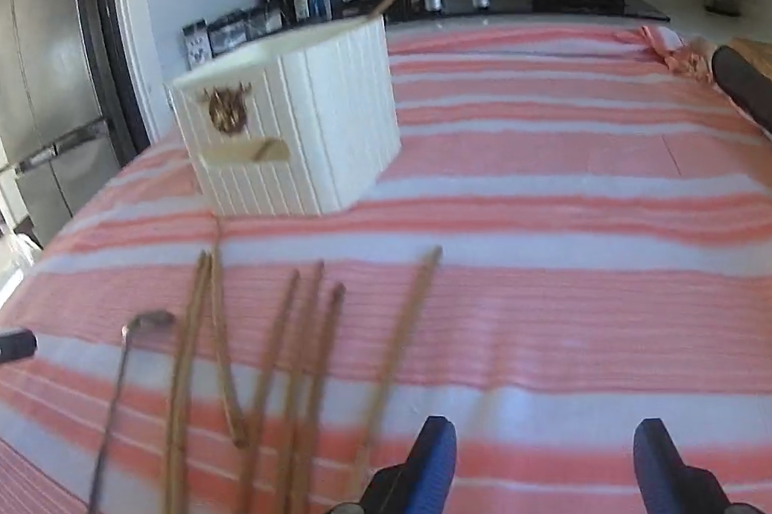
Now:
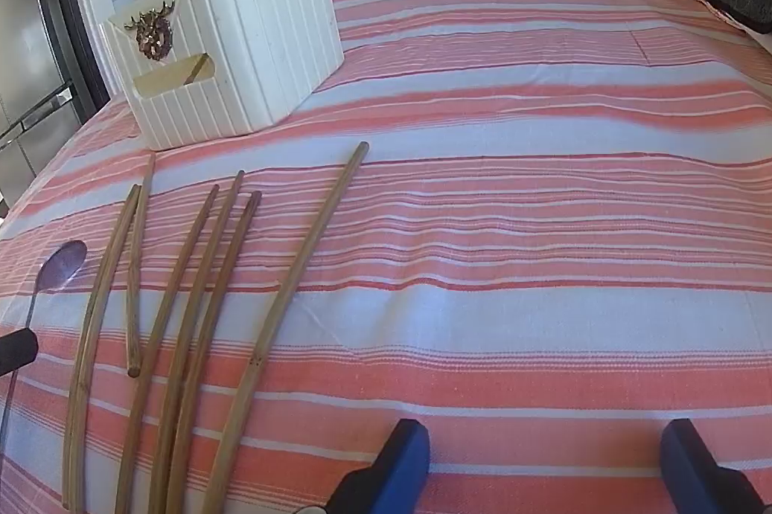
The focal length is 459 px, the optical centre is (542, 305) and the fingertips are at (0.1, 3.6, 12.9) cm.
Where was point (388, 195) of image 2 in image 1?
[466, 302]
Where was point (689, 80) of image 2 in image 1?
[716, 193]
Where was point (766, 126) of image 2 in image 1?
out of view
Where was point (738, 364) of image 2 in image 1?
[748, 452]
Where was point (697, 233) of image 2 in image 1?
[721, 344]
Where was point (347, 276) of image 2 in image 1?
[439, 374]
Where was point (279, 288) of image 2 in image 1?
[379, 380]
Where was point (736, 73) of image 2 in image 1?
[756, 184]
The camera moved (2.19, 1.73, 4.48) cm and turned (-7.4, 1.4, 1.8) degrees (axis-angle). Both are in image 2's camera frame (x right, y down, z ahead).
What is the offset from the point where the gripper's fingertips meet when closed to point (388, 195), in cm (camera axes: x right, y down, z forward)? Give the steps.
In image 1: (466, 302)
Lens distortion: too large to triangulate
Estimated depth: about 19.0 cm
Right of the camera: about -6.8 cm
Down from the camera: about -4.8 cm
From the fingertips = (right, down, depth) - fingertips = (-6.8, -4.8, 19.0) - (0.1, 3.6, 12.9) = (-6.9, -8.4, 6.1) cm
Between the fingers? no
